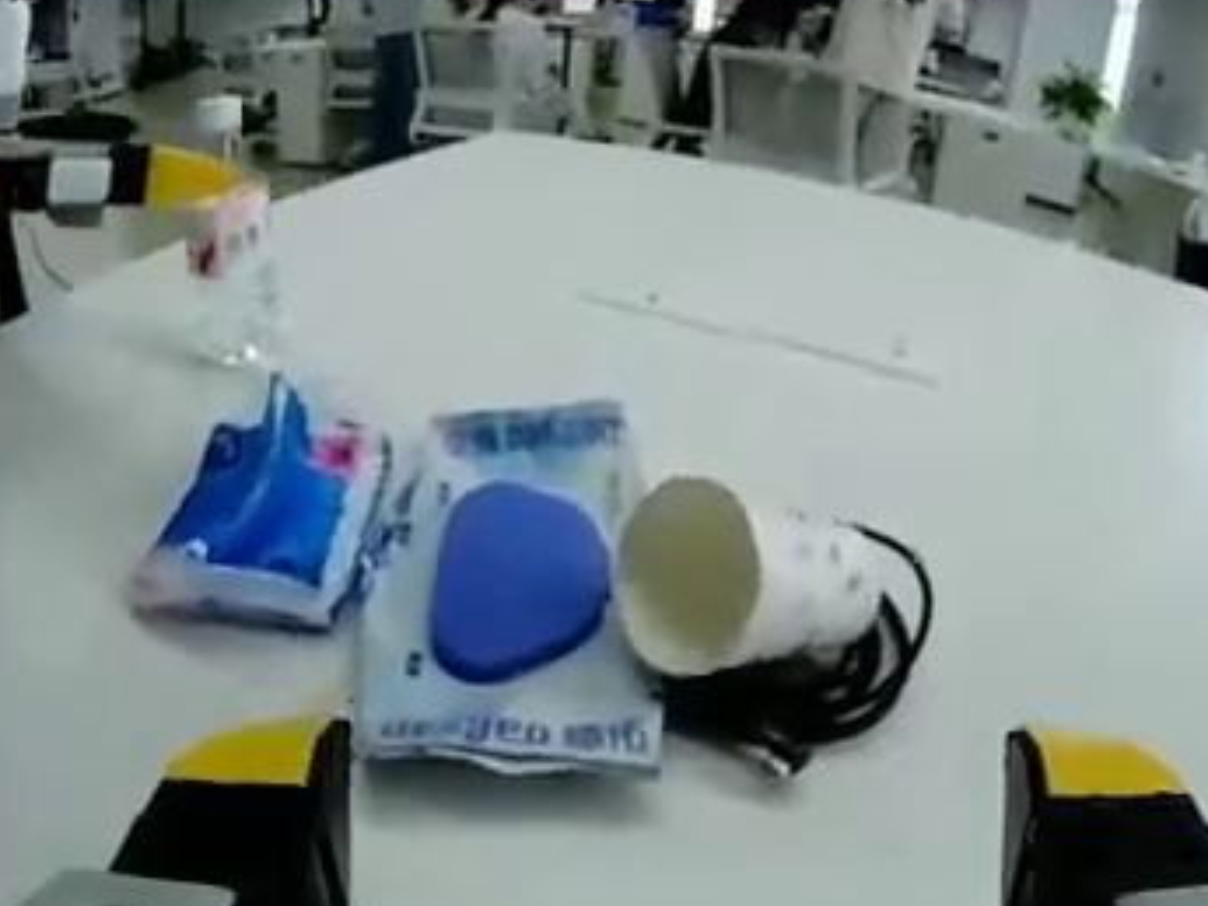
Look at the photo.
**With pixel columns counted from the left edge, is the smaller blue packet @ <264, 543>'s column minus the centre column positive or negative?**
Negative

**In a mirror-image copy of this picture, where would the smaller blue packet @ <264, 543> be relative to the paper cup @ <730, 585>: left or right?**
Right

